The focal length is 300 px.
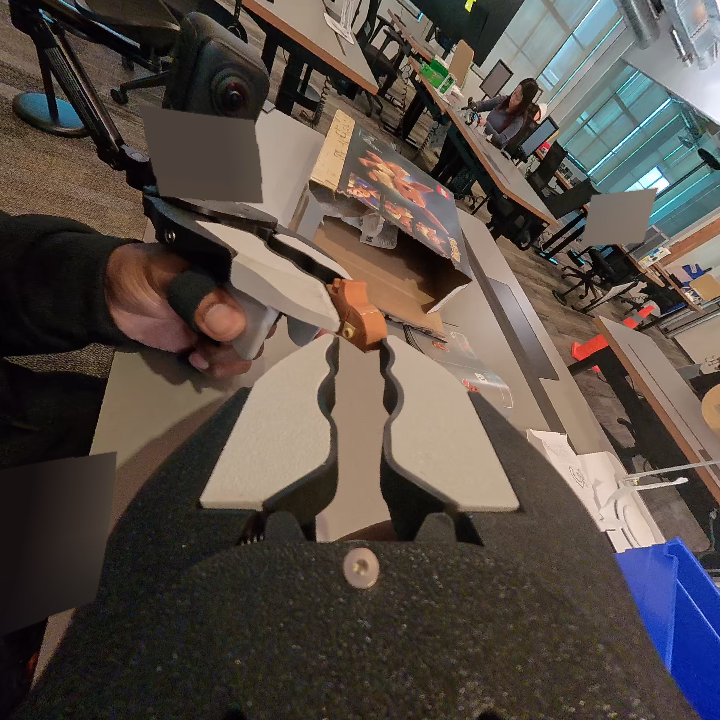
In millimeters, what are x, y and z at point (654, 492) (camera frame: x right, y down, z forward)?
(2374, 1071, 2434)

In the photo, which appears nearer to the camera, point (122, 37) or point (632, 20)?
point (122, 37)

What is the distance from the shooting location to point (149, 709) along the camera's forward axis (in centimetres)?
3.7

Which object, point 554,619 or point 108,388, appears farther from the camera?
point 108,388

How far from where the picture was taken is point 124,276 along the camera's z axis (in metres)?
0.177

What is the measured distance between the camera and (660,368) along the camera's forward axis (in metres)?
1.640

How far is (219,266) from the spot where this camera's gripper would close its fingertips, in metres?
0.076

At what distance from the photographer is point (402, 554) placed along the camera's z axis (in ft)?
0.169

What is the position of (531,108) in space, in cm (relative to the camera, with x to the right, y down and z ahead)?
(151.6, -221.4, 266.4)

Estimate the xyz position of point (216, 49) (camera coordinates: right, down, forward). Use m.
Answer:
(-0.071, -0.153, 0.149)

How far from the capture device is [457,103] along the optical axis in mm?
2945

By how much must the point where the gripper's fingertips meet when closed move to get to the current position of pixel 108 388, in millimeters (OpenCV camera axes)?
(-177, 30, 69)

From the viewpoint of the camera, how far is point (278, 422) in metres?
0.082

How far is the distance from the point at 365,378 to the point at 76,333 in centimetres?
24.6

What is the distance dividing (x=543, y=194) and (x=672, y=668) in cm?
523.8

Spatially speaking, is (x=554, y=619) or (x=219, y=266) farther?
(x=219, y=266)

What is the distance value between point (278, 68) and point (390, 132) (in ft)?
4.940

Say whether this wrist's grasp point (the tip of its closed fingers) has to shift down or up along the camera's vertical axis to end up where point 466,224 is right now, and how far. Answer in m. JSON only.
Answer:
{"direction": "up", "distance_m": 0.347}

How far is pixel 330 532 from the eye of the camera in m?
0.240

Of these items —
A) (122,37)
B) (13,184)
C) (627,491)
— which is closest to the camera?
(122,37)

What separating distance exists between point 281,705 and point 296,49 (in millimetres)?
1932

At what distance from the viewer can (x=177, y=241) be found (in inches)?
5.72

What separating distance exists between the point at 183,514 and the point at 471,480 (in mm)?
61

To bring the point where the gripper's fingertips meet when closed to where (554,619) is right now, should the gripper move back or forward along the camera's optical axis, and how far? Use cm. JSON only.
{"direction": "back", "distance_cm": 9.9}

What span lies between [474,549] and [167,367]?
25.7 centimetres

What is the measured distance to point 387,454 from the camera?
74mm

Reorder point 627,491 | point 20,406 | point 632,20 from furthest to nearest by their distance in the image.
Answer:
point 632,20 > point 627,491 > point 20,406
